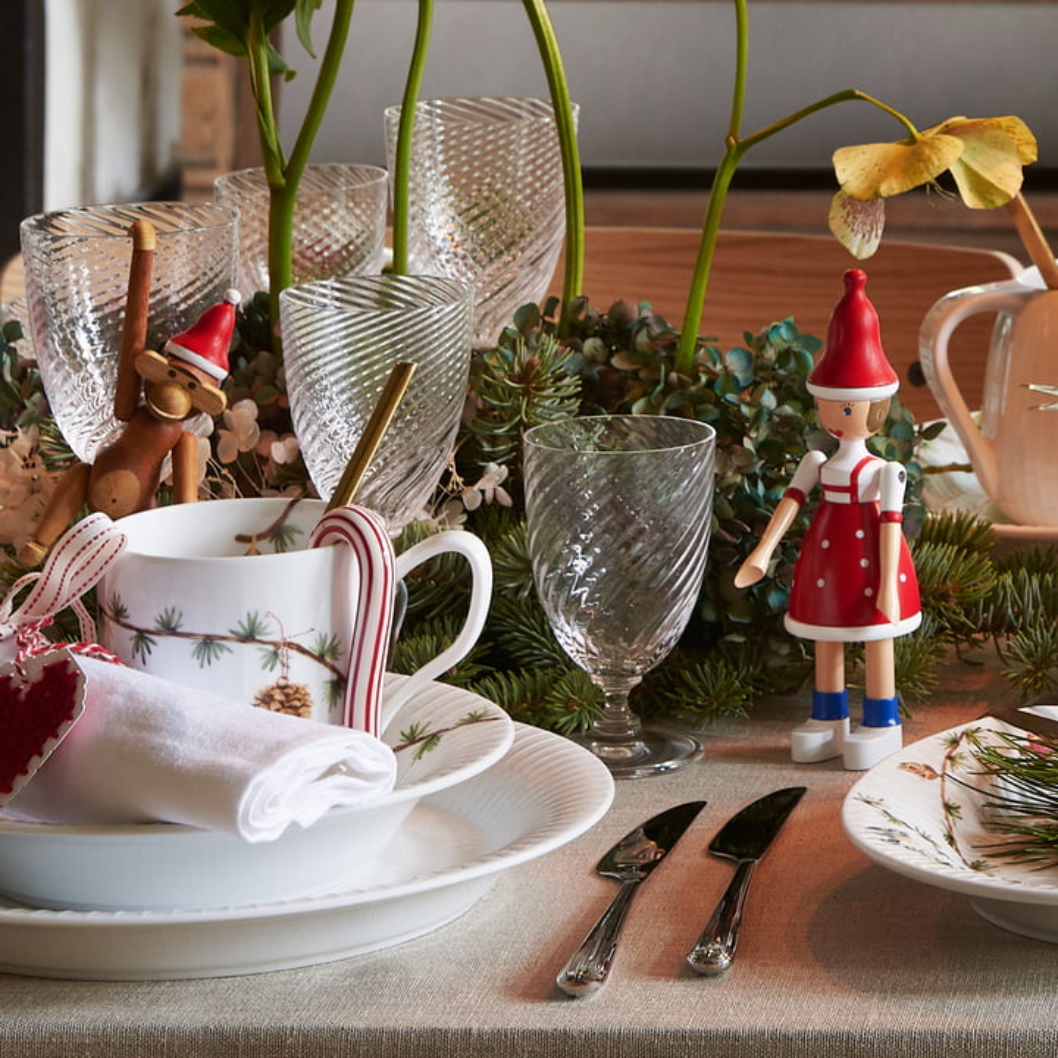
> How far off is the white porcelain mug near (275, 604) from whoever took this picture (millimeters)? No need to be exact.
869
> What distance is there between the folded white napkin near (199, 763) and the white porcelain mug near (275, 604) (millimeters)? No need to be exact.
69
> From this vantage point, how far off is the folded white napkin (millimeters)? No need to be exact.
826
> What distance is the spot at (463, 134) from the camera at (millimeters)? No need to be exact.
1271
